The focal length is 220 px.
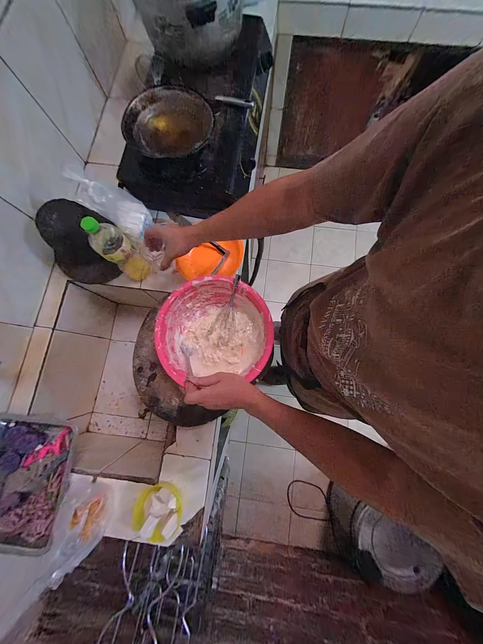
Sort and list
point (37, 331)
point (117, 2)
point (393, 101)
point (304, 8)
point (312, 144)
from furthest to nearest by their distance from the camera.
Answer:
1. point (312, 144)
2. point (393, 101)
3. point (304, 8)
4. point (117, 2)
5. point (37, 331)

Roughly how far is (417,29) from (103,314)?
1733mm

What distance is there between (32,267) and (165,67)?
73.6 centimetres

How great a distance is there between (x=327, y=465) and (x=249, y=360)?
26.2cm

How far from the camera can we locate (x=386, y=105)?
3.852 ft

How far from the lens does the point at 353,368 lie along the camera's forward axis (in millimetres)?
277

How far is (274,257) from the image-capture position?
1478 mm

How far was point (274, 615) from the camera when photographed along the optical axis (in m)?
0.857

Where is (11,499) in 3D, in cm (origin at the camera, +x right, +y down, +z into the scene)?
(-59.0, 45.7, 56.0)

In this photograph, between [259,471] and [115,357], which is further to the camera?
[259,471]

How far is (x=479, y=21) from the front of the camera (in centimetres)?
86.6

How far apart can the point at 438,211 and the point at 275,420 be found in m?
0.377

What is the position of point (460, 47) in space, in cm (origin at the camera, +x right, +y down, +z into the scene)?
(94.9, -118.9, 94.6)

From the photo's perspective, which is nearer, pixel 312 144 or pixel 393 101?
pixel 393 101

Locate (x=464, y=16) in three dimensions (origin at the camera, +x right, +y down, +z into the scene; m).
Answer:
(0.876, -1.199, 0.857)

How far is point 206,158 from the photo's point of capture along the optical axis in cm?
60.5

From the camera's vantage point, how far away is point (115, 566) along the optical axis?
2.981ft

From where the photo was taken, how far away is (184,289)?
519mm

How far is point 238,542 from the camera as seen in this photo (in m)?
1.126

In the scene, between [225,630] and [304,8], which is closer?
[225,630]

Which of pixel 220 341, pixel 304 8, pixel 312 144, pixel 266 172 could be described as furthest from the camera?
pixel 266 172

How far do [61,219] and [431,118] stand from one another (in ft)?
2.401

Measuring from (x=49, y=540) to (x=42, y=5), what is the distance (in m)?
1.345
